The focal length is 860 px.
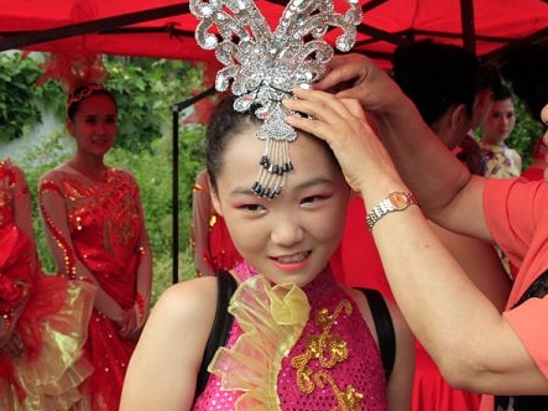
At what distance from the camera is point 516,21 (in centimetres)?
513

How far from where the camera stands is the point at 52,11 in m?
4.21

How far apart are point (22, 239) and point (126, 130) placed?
20.9 feet

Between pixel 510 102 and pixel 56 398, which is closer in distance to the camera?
pixel 56 398

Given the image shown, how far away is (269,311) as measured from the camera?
1511 mm

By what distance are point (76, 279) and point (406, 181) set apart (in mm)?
2846

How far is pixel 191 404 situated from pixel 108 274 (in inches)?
127

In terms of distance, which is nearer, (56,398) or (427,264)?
(427,264)

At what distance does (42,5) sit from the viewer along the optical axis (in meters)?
4.14

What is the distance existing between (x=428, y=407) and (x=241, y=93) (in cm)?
137

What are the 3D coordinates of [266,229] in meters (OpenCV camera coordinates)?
(-0.01, 0.04, 1.45)

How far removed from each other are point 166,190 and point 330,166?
27.6ft

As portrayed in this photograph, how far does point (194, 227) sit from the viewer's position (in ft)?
17.7

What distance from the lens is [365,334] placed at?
5.29 feet

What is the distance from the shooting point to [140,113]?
1030cm

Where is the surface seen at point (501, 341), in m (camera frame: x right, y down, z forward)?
(0.34, 0.20, 1.29)

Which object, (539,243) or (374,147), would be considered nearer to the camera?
(374,147)

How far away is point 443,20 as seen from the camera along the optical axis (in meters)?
5.22

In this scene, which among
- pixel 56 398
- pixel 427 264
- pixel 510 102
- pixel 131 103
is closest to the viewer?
pixel 427 264

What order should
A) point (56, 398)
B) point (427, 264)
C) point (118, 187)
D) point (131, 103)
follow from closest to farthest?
point (427, 264)
point (56, 398)
point (118, 187)
point (131, 103)

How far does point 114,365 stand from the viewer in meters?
4.38

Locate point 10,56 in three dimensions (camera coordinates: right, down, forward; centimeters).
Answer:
(-276, -156, 910)

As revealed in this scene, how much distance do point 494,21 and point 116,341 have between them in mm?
2876
